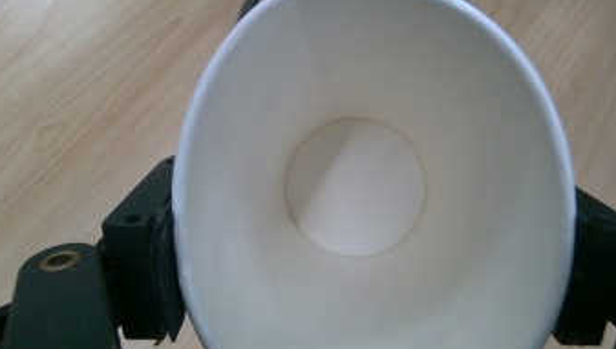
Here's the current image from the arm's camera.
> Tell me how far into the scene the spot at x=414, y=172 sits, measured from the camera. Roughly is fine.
5 in.
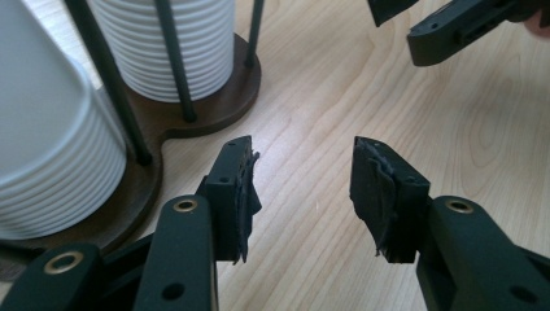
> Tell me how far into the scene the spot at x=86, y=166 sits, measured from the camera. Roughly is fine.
5 in.
